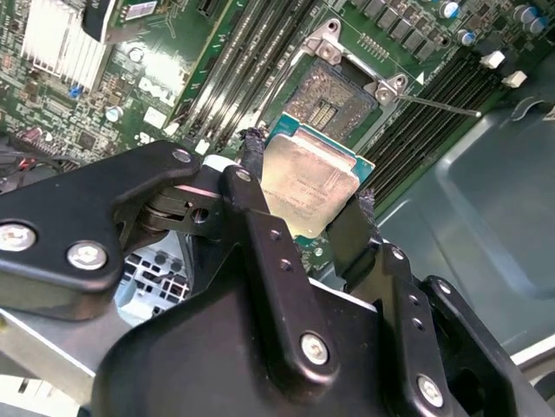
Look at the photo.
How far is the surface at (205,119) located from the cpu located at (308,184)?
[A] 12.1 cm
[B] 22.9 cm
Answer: A
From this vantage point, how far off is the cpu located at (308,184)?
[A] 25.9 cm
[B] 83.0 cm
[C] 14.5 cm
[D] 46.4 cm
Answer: C
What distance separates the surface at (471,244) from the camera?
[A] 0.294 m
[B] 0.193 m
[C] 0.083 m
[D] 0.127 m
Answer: B
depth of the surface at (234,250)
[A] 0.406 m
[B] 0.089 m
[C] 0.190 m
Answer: B
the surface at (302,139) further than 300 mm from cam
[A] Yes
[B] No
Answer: B
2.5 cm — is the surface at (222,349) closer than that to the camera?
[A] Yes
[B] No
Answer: B
